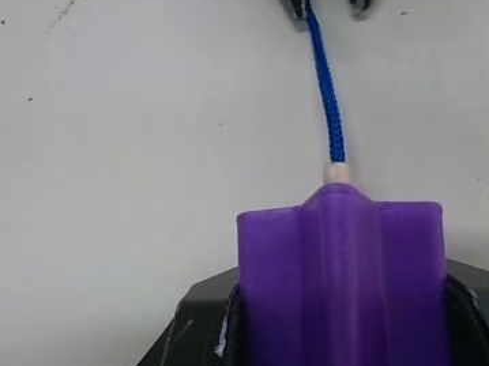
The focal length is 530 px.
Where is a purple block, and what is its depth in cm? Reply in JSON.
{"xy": [342, 270], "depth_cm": 7.5}
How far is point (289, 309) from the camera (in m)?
0.080
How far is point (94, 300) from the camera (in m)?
0.102
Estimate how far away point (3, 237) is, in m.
0.106
